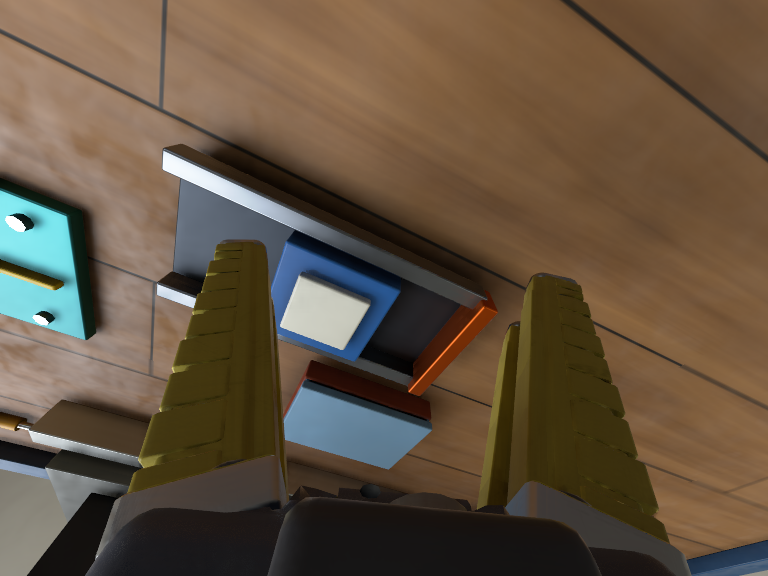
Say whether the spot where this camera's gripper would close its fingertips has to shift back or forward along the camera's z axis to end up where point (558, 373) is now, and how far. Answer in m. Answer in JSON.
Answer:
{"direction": "back", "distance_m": 0.065}

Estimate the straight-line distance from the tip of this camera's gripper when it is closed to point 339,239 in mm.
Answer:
60

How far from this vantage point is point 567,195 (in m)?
0.191

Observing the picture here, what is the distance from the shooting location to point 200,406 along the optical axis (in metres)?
0.062

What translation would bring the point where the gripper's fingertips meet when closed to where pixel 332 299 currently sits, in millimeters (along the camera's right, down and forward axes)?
(-39, 5, 43)

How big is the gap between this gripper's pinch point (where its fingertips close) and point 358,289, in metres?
0.051

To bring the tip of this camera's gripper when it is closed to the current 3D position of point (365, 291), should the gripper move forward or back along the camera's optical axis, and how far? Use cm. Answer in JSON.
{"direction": "forward", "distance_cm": 4.6}

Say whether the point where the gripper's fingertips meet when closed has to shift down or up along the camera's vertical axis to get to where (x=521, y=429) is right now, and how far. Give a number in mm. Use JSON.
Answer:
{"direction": "down", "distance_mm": 33}

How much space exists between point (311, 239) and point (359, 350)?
0.093m

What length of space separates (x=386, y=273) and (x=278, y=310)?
0.082 meters

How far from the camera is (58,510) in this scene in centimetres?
185.4

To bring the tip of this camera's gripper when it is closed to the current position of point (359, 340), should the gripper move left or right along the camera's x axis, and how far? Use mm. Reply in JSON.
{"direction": "left", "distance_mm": 24}

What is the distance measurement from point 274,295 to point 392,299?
0.081m

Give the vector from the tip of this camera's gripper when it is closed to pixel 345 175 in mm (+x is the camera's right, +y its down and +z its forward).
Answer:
(-31, -77, 44)

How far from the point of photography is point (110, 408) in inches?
14.17

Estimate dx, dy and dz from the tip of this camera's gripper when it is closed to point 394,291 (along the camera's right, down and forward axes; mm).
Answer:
(1, 0, 45)

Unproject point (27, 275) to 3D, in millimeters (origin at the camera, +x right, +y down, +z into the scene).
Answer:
(-279, -10, 226)

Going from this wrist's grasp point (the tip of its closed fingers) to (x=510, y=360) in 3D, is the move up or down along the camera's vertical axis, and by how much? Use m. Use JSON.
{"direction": "down", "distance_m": 0.030}

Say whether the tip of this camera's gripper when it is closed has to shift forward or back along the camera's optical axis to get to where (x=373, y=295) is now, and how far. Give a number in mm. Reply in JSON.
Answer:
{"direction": "forward", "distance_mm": 48}

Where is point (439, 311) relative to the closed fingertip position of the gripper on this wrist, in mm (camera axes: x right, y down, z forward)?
(40, 17, 88)
